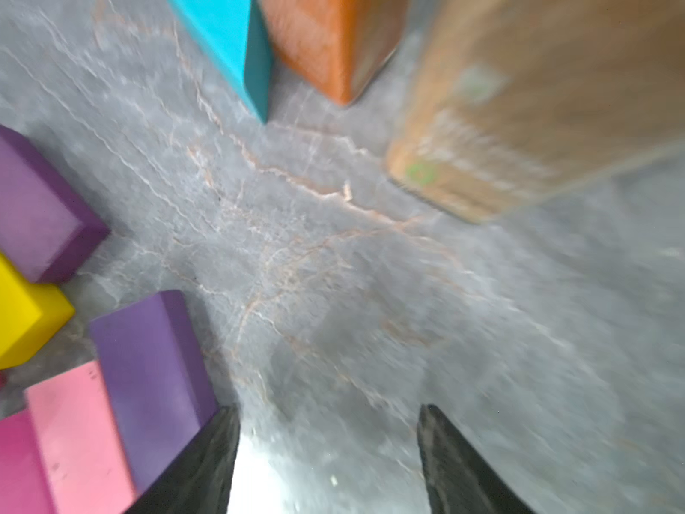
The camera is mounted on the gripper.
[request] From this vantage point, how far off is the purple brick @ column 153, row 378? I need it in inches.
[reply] 4.0in or so.
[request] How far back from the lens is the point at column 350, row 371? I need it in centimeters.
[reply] It's roughly 11.5cm from the lens.
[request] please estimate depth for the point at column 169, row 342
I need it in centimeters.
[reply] Depth: 10.1cm.
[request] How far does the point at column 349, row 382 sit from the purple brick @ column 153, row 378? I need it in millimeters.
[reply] My estimate is 72mm.
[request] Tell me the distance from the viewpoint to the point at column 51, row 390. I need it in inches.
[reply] 4.0in or so.
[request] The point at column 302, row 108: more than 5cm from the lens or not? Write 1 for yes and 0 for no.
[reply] 1
